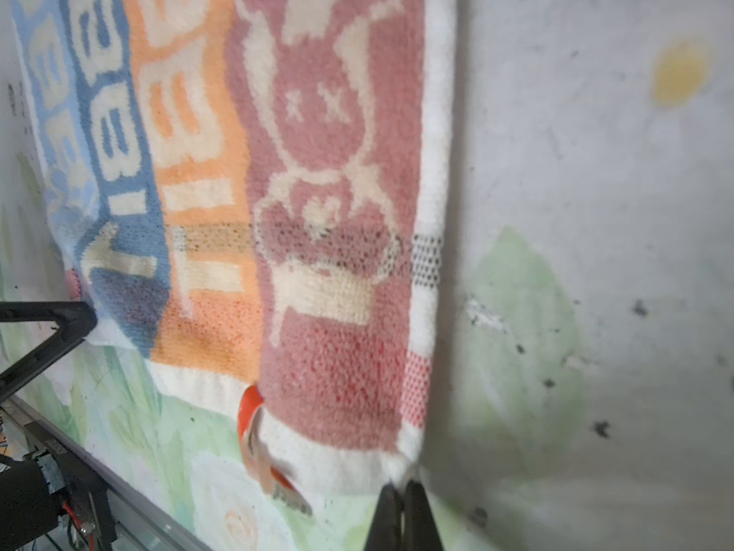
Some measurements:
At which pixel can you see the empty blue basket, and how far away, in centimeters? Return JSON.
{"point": null, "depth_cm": null}
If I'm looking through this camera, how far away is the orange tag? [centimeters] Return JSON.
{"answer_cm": 12.5}
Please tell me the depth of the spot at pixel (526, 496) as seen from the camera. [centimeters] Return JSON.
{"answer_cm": 8.1}
